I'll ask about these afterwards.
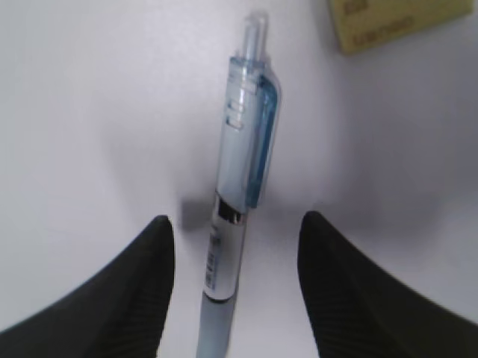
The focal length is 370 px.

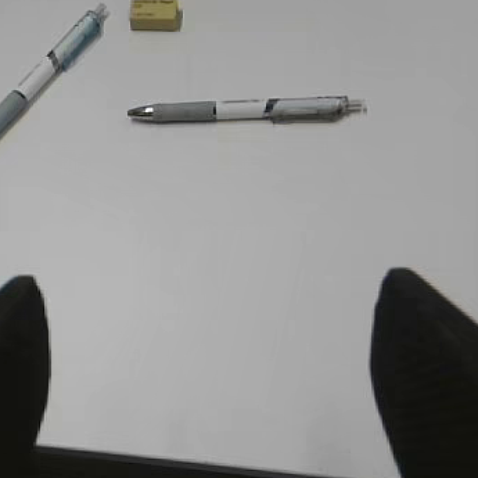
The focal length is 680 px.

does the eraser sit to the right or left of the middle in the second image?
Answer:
left
